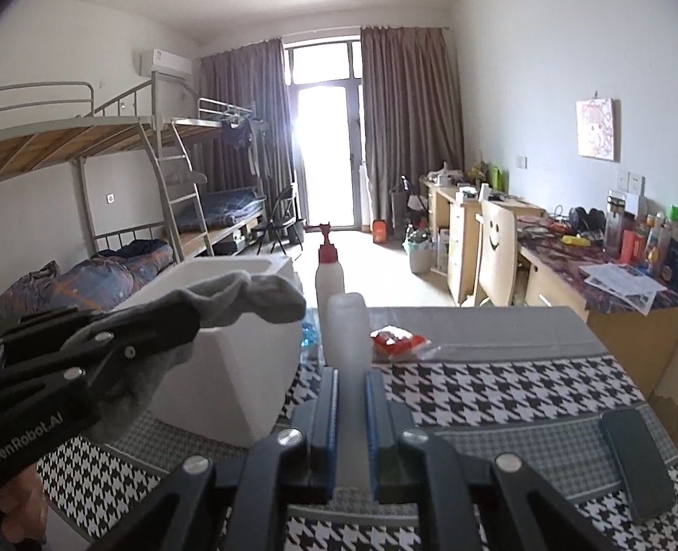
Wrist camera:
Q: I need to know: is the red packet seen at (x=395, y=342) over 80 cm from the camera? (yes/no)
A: No
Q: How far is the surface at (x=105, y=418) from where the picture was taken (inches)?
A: 4
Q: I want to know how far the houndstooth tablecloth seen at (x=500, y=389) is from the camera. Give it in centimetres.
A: 34
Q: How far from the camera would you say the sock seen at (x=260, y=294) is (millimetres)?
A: 142
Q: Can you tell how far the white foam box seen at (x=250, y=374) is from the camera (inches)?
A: 11
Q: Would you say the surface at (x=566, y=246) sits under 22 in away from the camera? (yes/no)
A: No
